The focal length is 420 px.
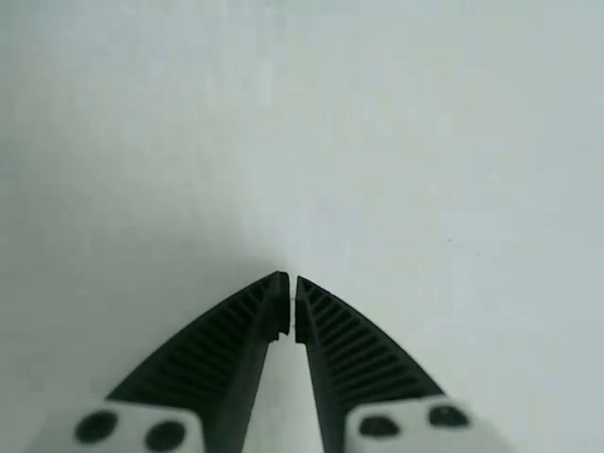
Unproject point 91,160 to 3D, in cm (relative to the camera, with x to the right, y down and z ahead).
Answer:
(-6.6, -2.0, 12.8)

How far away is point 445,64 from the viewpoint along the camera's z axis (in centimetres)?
14.0

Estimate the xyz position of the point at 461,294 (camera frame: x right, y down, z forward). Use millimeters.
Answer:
(52, 24, 149)

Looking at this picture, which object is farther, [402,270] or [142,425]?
[402,270]

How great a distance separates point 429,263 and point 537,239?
0.132ft

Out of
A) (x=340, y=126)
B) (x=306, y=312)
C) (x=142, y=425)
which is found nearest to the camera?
(x=142, y=425)

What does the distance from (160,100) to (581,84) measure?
141mm

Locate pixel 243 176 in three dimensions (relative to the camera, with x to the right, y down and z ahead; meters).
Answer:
(-0.022, -0.016, 0.135)

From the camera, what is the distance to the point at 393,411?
0.255 feet

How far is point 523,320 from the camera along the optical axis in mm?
154

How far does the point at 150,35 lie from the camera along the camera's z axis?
0.416 feet

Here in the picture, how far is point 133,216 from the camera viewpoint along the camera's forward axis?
131mm

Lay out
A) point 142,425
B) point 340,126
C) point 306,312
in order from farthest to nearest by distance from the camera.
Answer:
point 340,126 → point 306,312 → point 142,425

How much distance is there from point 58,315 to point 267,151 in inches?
3.21

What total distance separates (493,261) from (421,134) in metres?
0.051

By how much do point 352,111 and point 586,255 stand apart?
10.0 cm

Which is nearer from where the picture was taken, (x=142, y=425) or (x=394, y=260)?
(x=142, y=425)

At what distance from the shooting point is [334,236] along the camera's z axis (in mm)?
141

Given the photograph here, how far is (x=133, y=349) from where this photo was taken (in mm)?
135

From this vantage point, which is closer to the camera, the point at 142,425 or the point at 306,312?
the point at 142,425

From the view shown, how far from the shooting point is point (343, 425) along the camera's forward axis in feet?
0.258

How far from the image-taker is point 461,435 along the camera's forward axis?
0.244 feet

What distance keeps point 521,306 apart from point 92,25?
16.6cm
